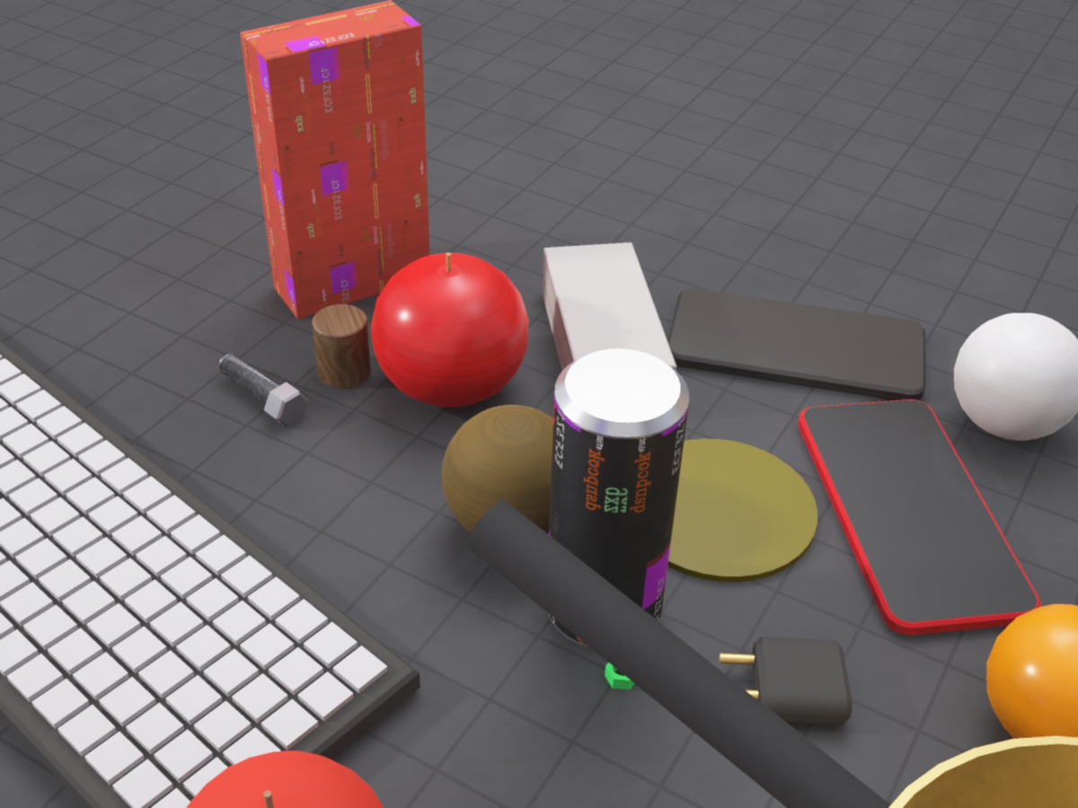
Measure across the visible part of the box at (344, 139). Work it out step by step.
True span ≈ 16.7 cm
Edges: (328, 13), (366, 297)
Span in pixels = √((366 − 328)² + (297 − 13)²) = 287 px
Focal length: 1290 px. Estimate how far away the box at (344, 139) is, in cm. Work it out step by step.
Depth = focal length × true span ÷ span in pixels = 1290 × 16.7 ÷ 287 = 75.1 cm
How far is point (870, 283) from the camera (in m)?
0.796
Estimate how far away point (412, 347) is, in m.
0.649
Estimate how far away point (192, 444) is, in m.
0.669
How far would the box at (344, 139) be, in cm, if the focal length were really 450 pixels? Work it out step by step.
Depth = focal length × true span ÷ span in pixels = 450 × 16.7 ÷ 287 = 26.2 cm
